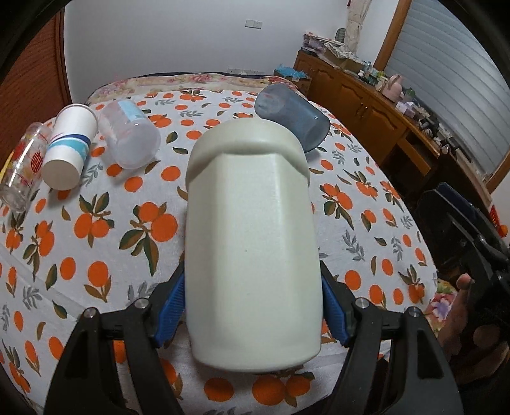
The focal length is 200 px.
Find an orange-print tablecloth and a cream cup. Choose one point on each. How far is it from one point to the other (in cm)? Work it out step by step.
Orange-print tablecloth: pixel (95, 249), depth: about 12.7 cm
Cream cup: pixel (251, 255), depth: about 8.0 cm
Difference across the image: about 13.6 cm
Depth difference = 12.7 - 8.0 = 4.7 cm
Straight-line distance = sqrt(difference across the image^2 + depth difference^2) = sqrt(13.6^2 + 4.7^2) = 14.4 cm
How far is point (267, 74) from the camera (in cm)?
189.0
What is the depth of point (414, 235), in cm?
23.1
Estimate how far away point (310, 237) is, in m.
0.095
